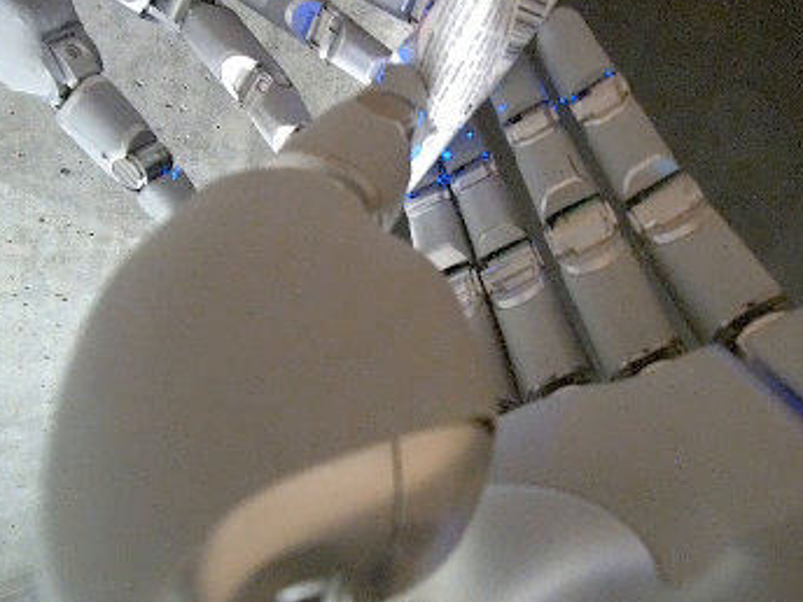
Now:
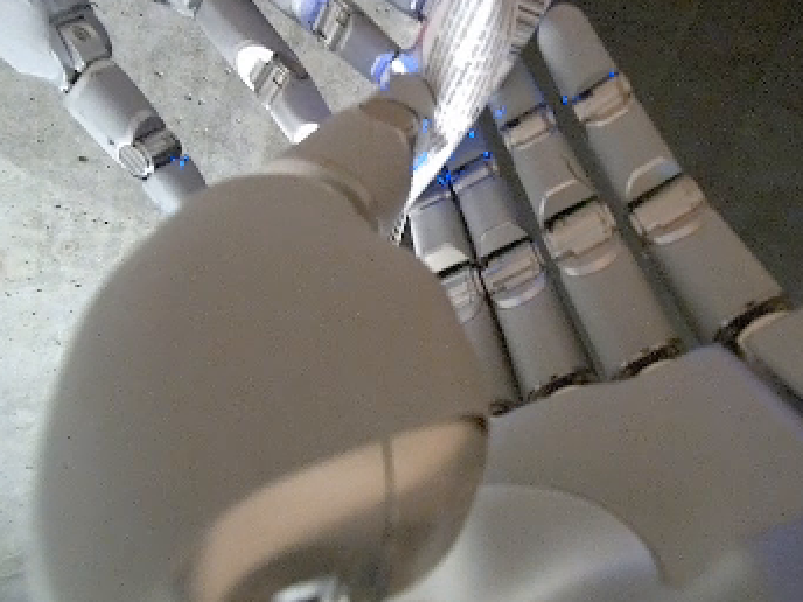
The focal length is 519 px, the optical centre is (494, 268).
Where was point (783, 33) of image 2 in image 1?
[741, 19]
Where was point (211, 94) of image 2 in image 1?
[191, 101]
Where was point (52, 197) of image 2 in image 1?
[35, 211]
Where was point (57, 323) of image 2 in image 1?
[43, 338]
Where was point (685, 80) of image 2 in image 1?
[653, 67]
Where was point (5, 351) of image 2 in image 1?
out of view
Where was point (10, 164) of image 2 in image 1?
out of view
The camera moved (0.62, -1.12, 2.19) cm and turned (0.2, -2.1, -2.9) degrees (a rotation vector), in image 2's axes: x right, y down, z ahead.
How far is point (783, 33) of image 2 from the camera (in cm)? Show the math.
Match in image 1: (741, 19)
Lens distortion: small, but non-square pixels can throw off triangulation
Depth ≈ 44.7 cm
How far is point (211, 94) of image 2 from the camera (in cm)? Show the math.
Match in image 1: (191, 101)
Lens distortion: small, but non-square pixels can throw off triangulation
Depth ≈ 69.7 cm
